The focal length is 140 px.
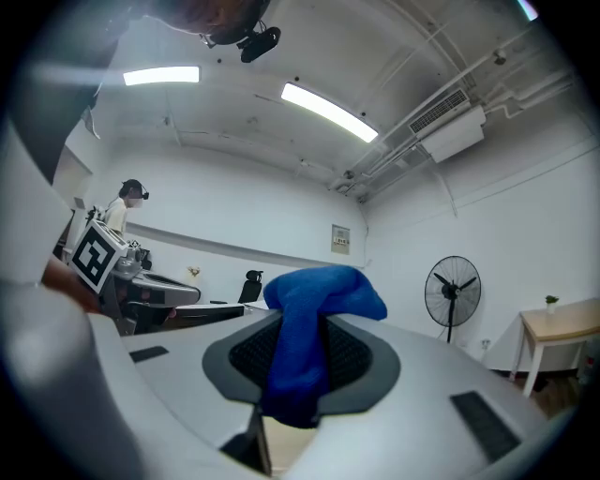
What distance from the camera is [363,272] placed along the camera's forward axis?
283.4 centimetres

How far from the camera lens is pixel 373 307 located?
0.10m

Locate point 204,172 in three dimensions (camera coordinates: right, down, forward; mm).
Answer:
(-1654, -1145, 1981)

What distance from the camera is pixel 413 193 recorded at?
205.9 centimetres

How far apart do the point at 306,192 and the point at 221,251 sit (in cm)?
183.8

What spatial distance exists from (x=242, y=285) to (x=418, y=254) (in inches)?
108.13

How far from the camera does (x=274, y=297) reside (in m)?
0.11

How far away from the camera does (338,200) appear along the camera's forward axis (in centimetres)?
298.8

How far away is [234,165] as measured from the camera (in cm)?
221.4

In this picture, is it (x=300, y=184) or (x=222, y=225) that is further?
(x=300, y=184)

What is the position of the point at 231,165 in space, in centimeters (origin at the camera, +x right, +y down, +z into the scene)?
(-127.0, -131.7, 218.7)

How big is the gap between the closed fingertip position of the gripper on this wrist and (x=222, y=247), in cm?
223.0

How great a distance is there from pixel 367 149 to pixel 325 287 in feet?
8.58

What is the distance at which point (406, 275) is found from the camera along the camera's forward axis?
1.95m

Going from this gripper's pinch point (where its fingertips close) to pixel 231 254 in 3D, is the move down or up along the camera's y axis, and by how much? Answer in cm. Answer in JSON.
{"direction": "down", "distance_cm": 17.2}

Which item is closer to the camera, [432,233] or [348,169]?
[432,233]

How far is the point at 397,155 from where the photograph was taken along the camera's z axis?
6.286 feet

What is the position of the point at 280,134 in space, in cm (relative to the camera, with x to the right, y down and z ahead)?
(-37.1, -176.9, 204.7)

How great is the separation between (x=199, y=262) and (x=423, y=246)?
3371 millimetres

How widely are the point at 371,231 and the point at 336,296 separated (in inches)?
124.75

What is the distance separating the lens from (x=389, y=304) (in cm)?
207.9

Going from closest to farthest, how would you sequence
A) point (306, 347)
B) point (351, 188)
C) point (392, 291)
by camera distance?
point (306, 347), point (392, 291), point (351, 188)

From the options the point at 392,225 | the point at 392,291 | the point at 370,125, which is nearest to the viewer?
the point at 370,125

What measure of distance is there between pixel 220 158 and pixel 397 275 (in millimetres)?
3692

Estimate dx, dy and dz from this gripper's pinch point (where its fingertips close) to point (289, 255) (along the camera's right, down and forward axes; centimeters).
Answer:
(-21.7, 20.5, 219.9)

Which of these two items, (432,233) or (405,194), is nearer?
(432,233)

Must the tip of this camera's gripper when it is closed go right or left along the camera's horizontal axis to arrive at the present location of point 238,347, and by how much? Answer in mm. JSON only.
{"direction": "left", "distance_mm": 23}
